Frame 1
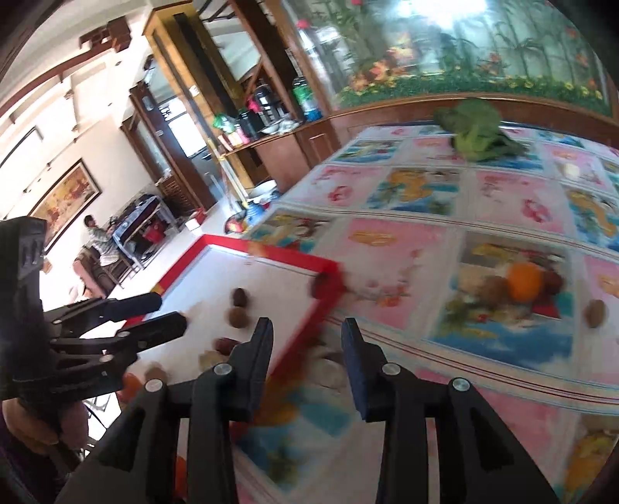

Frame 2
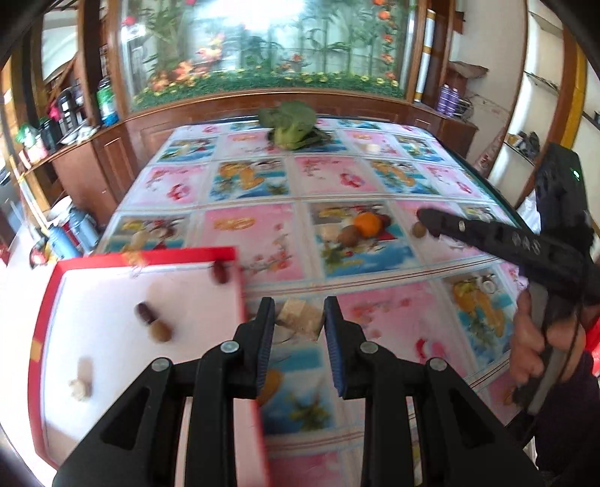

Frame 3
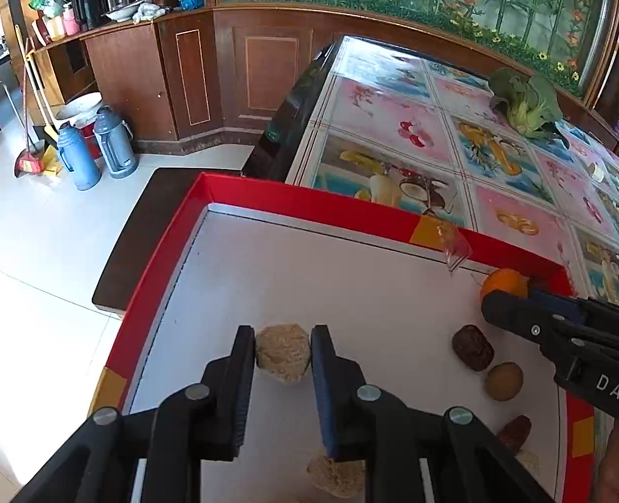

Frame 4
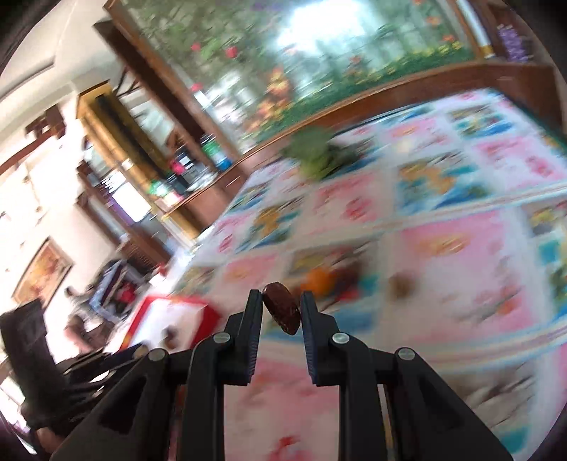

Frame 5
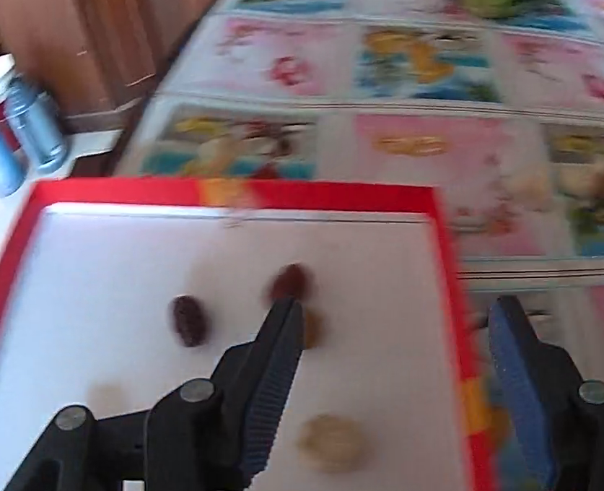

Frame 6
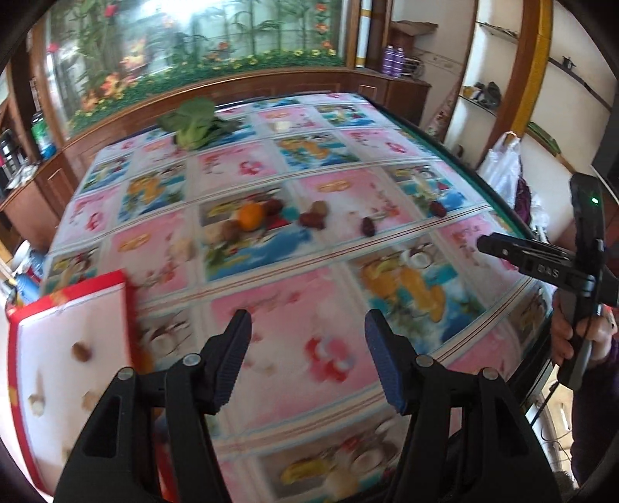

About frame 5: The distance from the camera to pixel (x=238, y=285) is 238 millimeters.
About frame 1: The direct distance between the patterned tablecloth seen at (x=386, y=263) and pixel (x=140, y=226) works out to 3679 millimeters.
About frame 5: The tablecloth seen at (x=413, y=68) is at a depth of 352 millimeters.
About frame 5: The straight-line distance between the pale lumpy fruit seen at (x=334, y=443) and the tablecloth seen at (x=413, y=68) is 308 millimeters.
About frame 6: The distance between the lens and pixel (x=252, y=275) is 235 millimeters.
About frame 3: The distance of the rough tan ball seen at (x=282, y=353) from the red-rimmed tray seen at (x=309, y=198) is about 87 millimeters.
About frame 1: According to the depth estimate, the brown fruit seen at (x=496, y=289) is 146 millimeters from the camera.
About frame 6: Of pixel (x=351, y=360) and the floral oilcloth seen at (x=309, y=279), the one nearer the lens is pixel (x=351, y=360).
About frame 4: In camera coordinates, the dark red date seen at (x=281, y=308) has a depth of 118 millimeters.
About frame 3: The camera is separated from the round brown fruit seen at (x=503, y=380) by 122 millimeters.
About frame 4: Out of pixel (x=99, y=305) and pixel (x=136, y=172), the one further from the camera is pixel (x=99, y=305).
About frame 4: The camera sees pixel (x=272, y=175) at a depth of 609 millimeters.
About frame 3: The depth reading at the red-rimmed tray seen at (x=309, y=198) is 164 millimeters.
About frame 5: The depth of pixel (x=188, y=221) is 263 millimeters.
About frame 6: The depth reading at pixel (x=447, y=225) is 290 millimeters.
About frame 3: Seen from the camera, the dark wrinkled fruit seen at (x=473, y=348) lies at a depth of 134 millimeters.
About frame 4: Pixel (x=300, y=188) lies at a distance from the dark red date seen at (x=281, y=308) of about 352 millimeters.
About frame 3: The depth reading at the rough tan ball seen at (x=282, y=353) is 108 millimeters.
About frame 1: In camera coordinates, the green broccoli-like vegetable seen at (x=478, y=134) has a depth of 248 millimeters.
